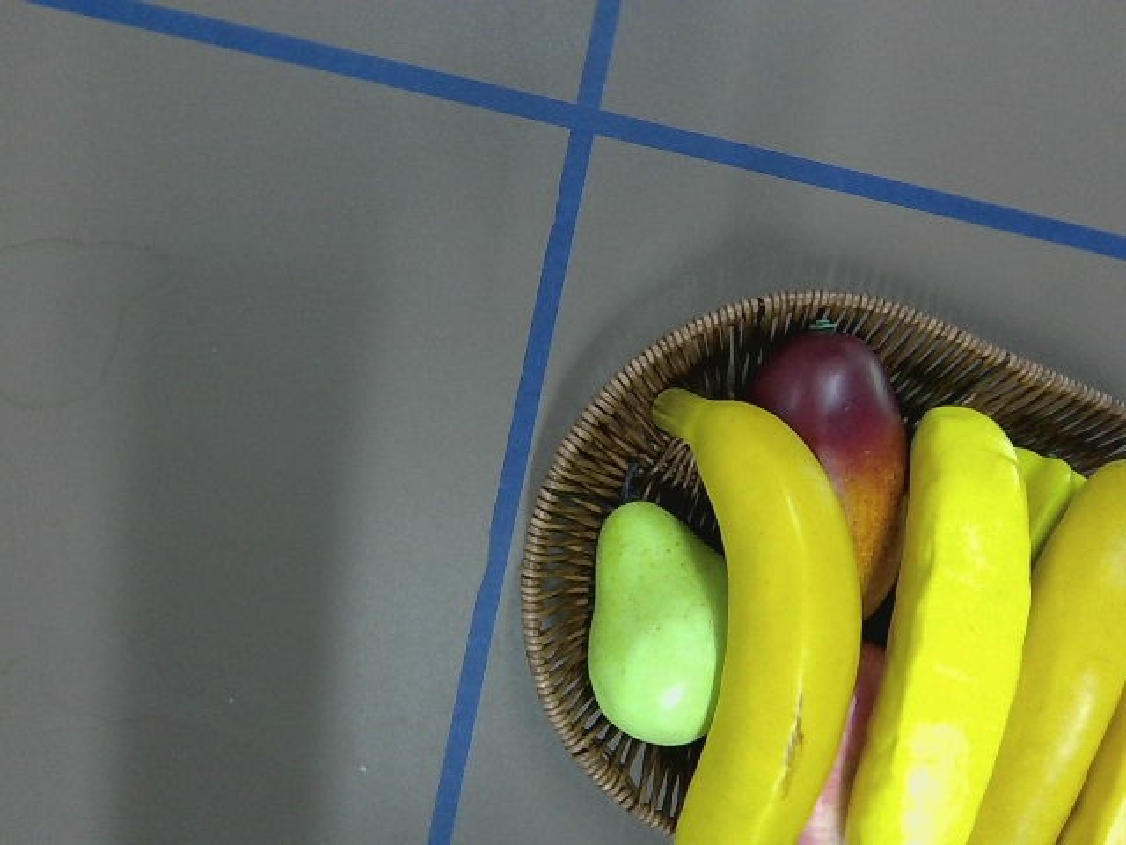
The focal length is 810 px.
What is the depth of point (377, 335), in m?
0.340
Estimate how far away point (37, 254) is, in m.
0.325
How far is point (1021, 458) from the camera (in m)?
0.312
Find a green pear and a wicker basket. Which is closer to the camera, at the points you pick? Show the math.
Green pear: at (658, 625), depth ≈ 29.3 cm
Wicker basket: at (940, 365), depth ≈ 33.3 cm
Comparison: 29.3 < 33.3
Closer: green pear
